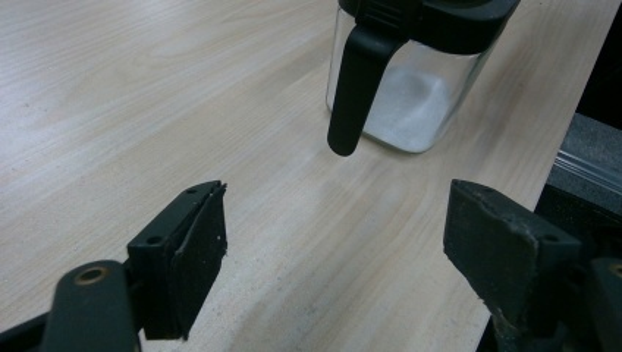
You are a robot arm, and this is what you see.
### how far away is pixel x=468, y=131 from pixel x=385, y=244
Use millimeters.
roughly 104 millimeters

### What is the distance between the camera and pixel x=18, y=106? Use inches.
Close to 7.5 inches.

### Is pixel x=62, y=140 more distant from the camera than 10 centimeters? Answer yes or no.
yes

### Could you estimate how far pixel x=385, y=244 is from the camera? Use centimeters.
It's about 15.2 centimeters away.

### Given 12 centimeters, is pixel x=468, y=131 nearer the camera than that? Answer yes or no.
no

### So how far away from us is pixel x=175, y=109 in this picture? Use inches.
I'd estimate 7.8 inches.

